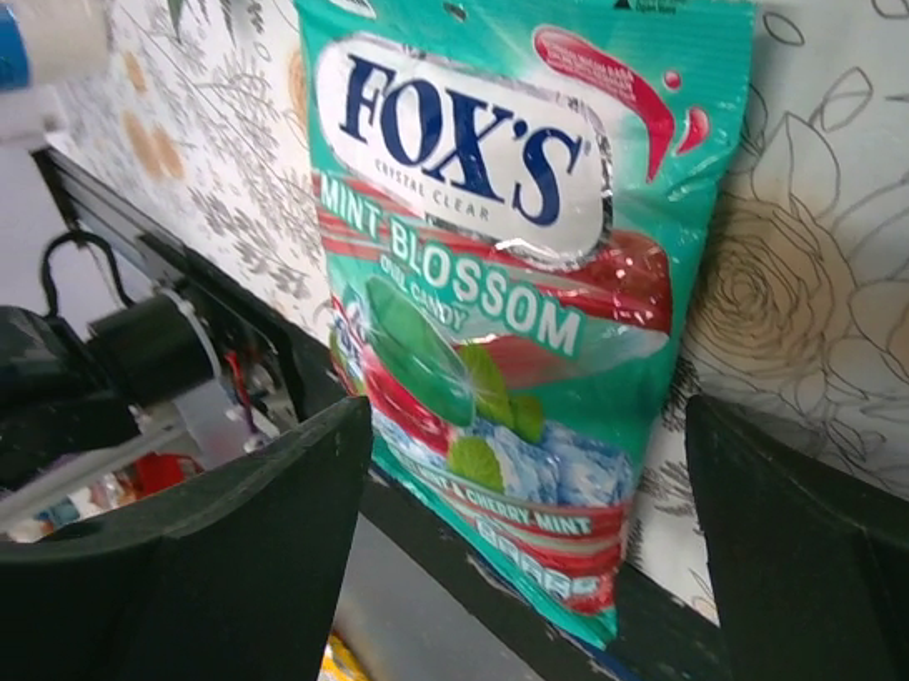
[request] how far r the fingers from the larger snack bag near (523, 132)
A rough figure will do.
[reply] 6 centimetres
